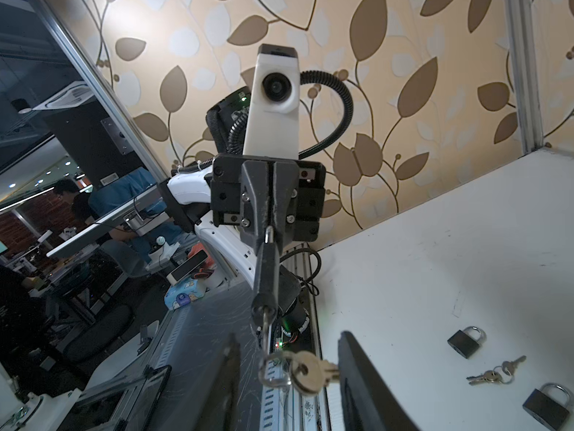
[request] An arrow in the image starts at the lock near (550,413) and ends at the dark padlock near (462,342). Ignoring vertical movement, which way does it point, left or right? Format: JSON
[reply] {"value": "left"}
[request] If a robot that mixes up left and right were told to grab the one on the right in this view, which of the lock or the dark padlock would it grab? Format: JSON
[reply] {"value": "the dark padlock"}
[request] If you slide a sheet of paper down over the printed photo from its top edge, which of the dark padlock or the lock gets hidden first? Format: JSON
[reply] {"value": "the dark padlock"}
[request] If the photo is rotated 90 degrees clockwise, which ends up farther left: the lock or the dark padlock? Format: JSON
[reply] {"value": "the lock"}
